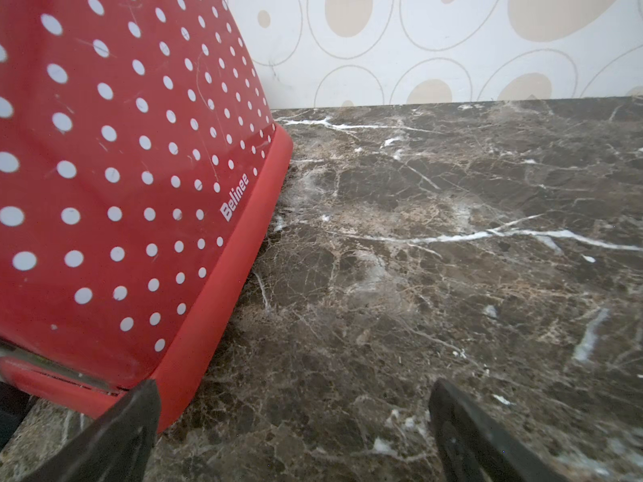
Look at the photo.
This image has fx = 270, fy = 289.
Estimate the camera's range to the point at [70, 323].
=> 9.8 centimeters
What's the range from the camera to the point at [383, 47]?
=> 36.1 centimeters
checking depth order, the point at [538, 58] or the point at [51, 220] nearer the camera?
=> The point at [51, 220]
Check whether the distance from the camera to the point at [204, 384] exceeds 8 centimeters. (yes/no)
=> Yes
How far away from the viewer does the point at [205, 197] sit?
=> 16.5 centimeters
